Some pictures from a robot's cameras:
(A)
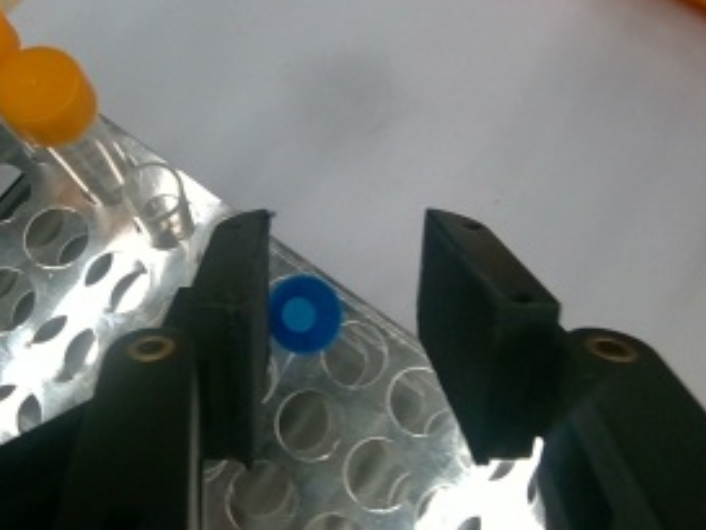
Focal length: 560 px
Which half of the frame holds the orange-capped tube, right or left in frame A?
Left.
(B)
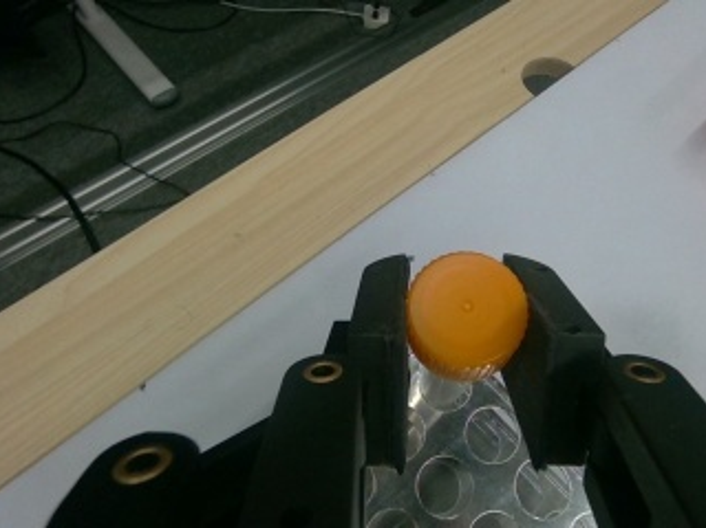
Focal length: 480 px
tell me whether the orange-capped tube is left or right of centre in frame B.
Right.
